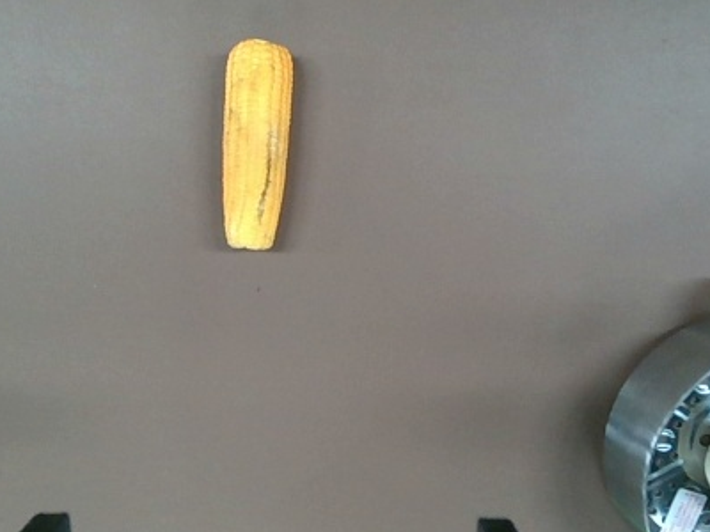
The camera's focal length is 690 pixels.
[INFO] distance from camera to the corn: 19.8 inches
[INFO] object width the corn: 2.0 inches
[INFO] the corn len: 6.1 inches
